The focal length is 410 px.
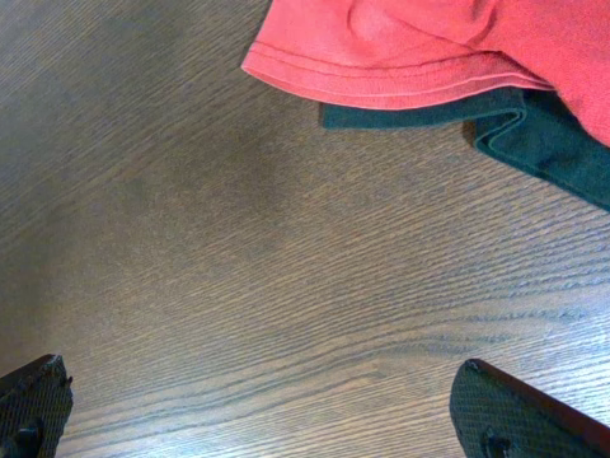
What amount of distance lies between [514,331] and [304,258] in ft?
0.358

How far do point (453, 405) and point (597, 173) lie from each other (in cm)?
14.6

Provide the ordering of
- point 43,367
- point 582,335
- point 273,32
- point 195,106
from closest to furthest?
point 43,367
point 582,335
point 273,32
point 195,106

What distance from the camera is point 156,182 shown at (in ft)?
0.856

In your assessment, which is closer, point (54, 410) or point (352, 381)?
point (54, 410)

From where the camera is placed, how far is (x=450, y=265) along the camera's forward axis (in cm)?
21.6

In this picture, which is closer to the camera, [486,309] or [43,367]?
[43,367]

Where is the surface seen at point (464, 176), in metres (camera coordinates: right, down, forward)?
(0.078, -0.026, 0.213)

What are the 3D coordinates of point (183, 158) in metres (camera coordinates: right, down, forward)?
(-0.077, -0.045, 0.255)

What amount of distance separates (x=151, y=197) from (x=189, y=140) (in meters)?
0.046

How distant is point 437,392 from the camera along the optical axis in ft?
0.721

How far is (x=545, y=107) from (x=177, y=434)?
0.913ft

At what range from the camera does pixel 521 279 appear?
0.208m

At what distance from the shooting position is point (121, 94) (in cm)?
26.6

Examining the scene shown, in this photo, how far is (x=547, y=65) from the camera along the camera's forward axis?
18.0 cm

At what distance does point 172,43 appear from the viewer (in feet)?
0.833

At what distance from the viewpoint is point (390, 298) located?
0.224m

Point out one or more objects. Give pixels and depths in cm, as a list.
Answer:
- dark green garment (569, 152): 19.5 cm
- red garment (468, 46): 20.0 cm
